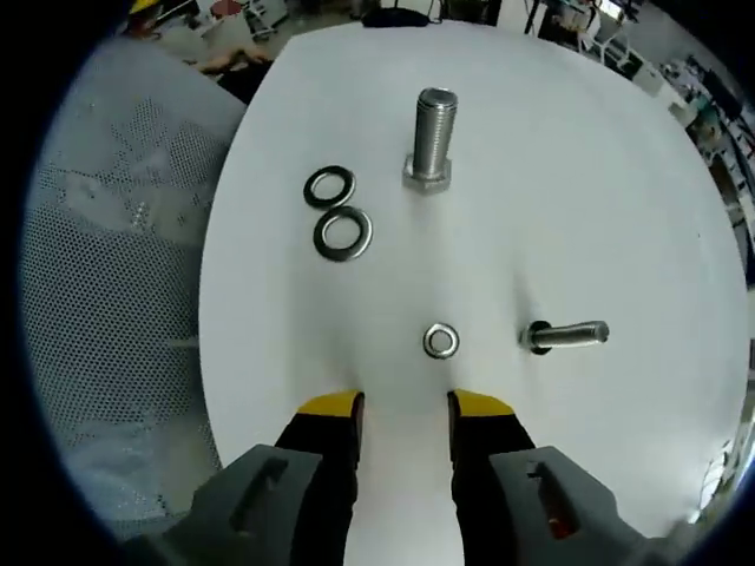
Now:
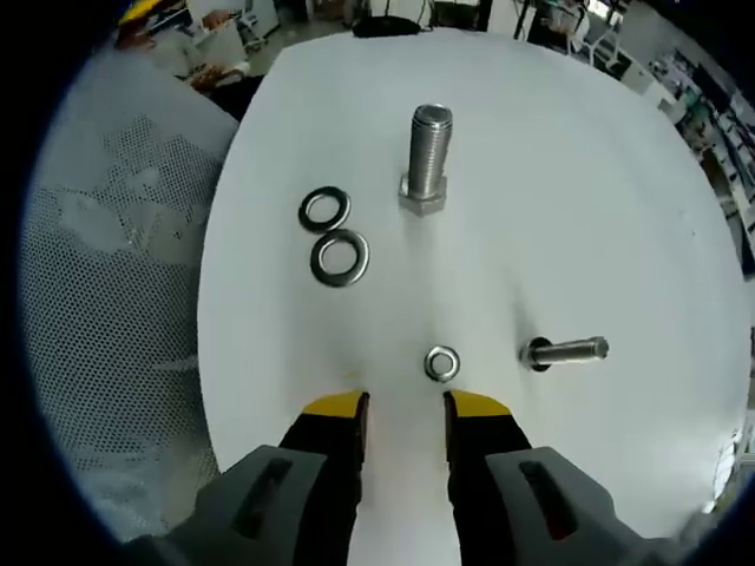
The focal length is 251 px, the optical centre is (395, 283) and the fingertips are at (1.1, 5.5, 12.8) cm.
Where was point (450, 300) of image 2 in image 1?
[451, 278]
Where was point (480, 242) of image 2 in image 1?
[483, 224]
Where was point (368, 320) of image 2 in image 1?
[370, 295]
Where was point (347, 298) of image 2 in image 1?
[349, 273]
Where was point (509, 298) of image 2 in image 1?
[510, 280]
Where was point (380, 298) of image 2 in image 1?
[382, 274]
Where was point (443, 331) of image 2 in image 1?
[443, 309]
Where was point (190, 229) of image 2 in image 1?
[196, 210]
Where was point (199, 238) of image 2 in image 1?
[204, 219]
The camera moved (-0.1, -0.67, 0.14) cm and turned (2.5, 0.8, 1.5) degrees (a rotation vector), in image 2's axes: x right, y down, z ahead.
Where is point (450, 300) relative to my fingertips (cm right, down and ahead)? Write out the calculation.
In image 1: (451, 278)
Lens distortion: small
Without the rotation = (451, 278) rotated by (-2.5, -0.8, -1.5) degrees = (447, 288)
Disparity in y = 288 - 300 = -12 px
Pixels from centre = 288 - 283 = 5 px
Depth = (focal length * move down - pixels from centre * move ahead) / disparity = (251 * (-0.67) - 5 * 0.14) / (-12) = (-168.17 - 0.7) / (-12) = -168.87 / (-12) = 14.1 cm
Right of the camera = (x - centre x) * depth / focal length = (450 - 395) * 14.1 / 251 = 3.1 cm
Down from the camera = (y - centre y) * depth / focal length = (300 - 283) * 14.1 / 251 = 1.0 cm
From the fingertips = (right, down, depth) - fingertips = (3.1, 1.0, 14.1) - (1.1, 5.5, 12.8) = (2.0, -4.5, 1.3) cm
Between the fingers? no
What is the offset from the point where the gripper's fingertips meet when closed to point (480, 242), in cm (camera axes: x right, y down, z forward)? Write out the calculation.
In image 1: (483, 224)
Lens distortion: small
Without the rotation = (483, 224) rotated by (-2.5, -0.8, -1.5) degrees = (477, 233)
Disparity in y = 233 - 242 = -9 px, too small to triangulate
Estimated depth ~ 14.7 cm
Right of the camera ~ 5.3 cm
Down from the camera ~ -2.5 cm
From the fingertips = (right, down, depth) - fingertips = (5.3, -2.5, 14.7) - (1.1, 5.5, 12.8) = (4.2, -8.0, 1.9) cm
Between the fingers? no
